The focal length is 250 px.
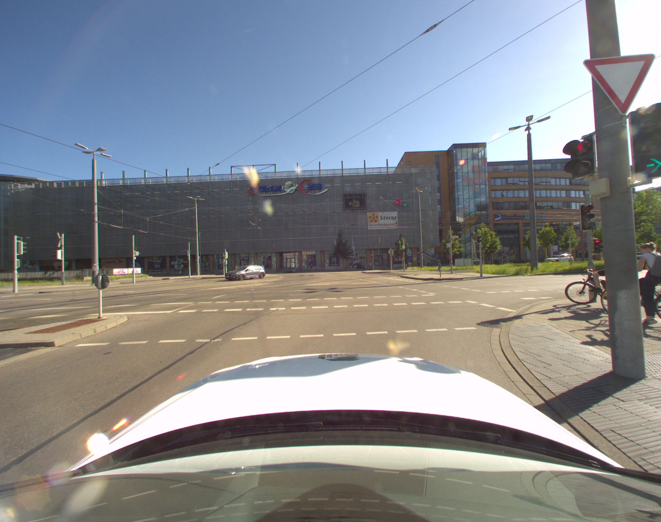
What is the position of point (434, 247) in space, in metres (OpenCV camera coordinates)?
(24.22, -2.97, 60.52)

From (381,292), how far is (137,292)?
13975mm

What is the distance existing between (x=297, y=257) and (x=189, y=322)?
54.7 metres

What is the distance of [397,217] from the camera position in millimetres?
57531

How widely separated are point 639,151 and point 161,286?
2375 centimetres

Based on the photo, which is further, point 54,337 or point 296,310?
point 296,310

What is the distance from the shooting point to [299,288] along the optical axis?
46.4 ft

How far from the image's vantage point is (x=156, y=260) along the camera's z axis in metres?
59.5

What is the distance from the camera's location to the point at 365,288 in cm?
1340

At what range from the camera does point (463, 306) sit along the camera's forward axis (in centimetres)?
800

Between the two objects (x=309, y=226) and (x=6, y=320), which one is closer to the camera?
(x=6, y=320)

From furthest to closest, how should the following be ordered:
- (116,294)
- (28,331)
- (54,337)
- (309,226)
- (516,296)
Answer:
(309,226), (116,294), (516,296), (28,331), (54,337)

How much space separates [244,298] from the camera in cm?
1020

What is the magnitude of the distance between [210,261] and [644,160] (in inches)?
2569

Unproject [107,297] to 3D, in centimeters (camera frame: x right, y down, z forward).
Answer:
(-1153, 191, 1255)

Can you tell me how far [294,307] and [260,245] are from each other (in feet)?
173

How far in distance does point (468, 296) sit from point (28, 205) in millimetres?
98957

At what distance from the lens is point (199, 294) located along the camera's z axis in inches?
487

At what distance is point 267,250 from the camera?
2296 inches

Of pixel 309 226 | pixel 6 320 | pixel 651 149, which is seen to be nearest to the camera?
pixel 651 149

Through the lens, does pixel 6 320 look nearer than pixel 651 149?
No

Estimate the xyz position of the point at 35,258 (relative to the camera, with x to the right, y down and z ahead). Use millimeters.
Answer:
(-76051, -209, 62686)

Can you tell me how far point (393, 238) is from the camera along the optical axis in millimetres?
57323
